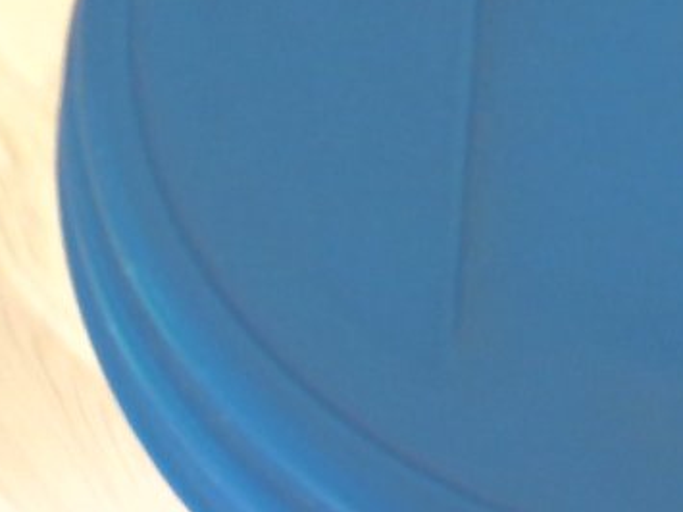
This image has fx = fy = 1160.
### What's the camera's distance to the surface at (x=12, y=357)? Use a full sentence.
The surface at (x=12, y=357) sits 39.8 centimeters from the camera.

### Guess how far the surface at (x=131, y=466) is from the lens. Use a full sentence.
The depth of the surface at (x=131, y=466) is 41.3 centimeters.

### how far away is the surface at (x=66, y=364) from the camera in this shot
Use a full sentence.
The depth of the surface at (x=66, y=364) is 40.1 centimeters.

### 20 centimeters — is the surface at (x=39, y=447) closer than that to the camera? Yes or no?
no

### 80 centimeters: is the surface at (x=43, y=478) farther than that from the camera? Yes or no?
no

